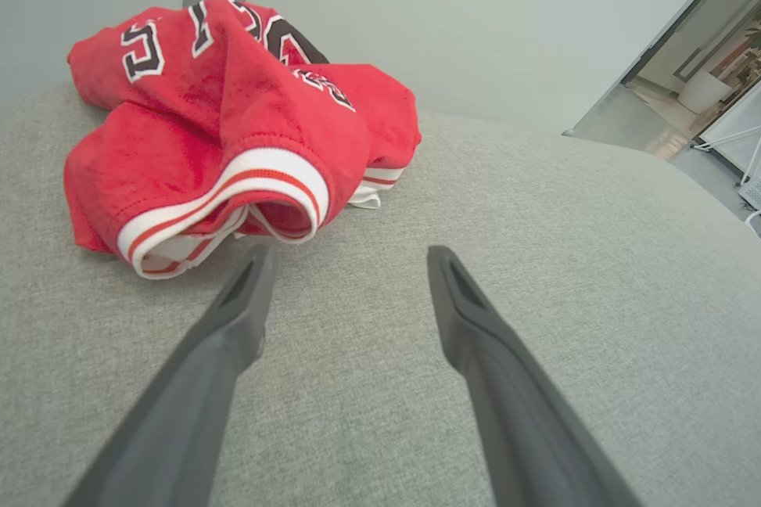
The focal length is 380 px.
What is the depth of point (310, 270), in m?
0.21
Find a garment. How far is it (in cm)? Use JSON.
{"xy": [253, 136], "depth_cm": 14.0}
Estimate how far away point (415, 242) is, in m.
0.26
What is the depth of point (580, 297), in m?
0.28
